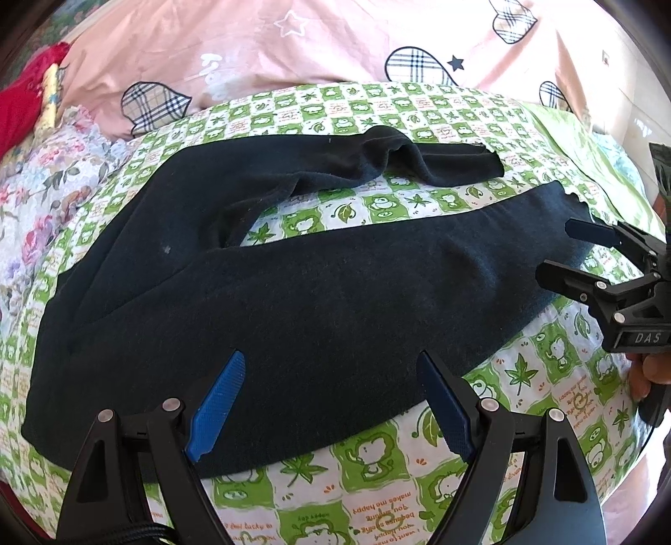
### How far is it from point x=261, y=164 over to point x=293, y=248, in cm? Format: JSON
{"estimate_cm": 13.3}

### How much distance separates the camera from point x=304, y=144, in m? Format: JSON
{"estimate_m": 0.295}

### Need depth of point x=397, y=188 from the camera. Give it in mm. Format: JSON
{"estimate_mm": 269}

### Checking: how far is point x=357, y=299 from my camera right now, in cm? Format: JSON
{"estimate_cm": 17.7}

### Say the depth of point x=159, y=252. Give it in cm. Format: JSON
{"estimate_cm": 19.5}

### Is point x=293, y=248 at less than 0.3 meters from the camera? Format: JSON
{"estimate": true}

